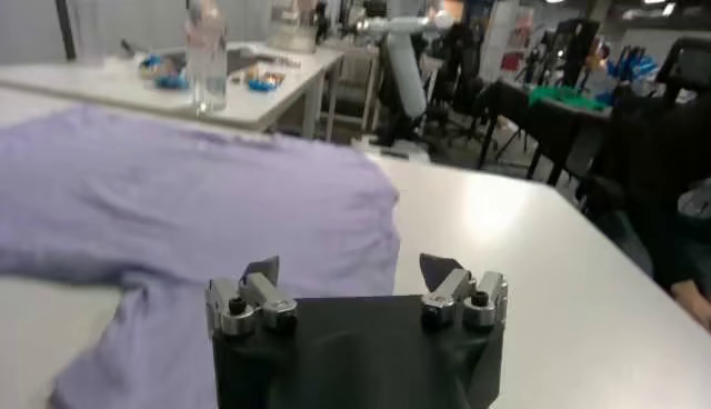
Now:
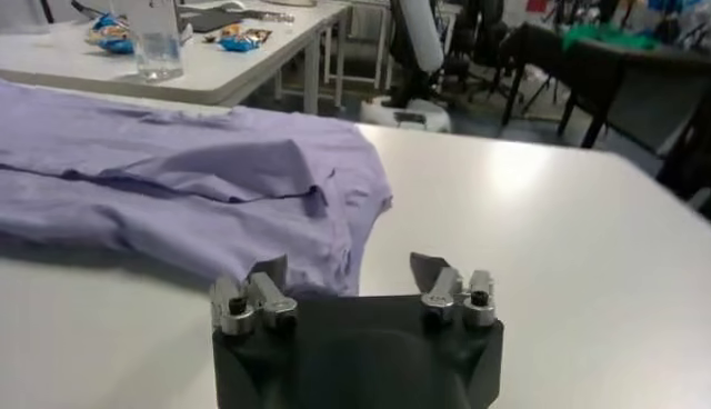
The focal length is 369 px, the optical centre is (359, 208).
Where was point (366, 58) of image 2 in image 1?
[355, 100]
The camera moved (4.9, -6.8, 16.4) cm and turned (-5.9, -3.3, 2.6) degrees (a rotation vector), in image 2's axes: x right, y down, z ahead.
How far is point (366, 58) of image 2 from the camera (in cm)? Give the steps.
Match in image 1: (355, 100)
Lens distortion: small
Without the rotation = (355, 100) rotated by (5.9, 3.3, -2.6) degrees = (371, 57)
Parallax in x = 371 − 366 = 5 px, too small to triangulate
Depth ≈ 447.1 cm
